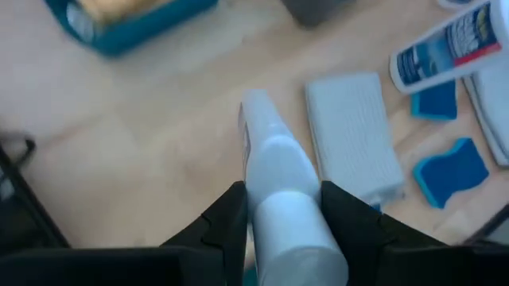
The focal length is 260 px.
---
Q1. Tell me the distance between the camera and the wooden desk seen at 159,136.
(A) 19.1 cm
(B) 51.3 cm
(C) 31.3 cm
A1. C

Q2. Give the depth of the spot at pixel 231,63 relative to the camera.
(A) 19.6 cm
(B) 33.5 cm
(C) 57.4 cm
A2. B

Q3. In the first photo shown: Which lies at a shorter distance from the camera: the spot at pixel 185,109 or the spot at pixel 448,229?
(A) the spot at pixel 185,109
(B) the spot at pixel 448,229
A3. A

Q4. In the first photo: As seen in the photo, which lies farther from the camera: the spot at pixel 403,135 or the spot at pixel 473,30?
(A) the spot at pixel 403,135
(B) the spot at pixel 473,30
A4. A

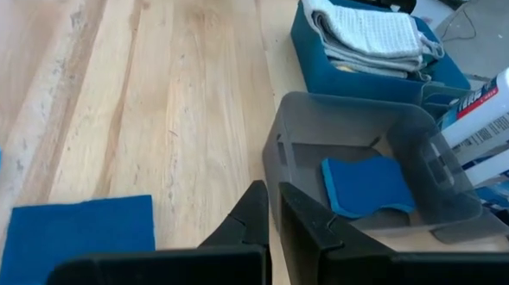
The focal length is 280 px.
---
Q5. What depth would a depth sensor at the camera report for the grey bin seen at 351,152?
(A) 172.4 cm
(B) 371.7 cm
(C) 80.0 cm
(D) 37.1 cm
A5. D

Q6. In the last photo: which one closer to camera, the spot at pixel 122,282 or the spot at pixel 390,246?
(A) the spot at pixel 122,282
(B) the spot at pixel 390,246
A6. A

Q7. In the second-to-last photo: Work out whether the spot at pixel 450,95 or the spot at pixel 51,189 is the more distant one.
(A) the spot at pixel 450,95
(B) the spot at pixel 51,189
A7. A

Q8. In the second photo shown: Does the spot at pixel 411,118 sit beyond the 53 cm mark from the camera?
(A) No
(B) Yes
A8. A

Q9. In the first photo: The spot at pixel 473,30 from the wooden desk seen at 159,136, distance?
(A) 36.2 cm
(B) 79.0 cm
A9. A

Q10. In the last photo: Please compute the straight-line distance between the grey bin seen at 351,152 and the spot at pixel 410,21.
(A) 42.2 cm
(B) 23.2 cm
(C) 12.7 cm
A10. B

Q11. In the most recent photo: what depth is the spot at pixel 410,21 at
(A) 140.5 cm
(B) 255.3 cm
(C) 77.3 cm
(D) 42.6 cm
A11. D

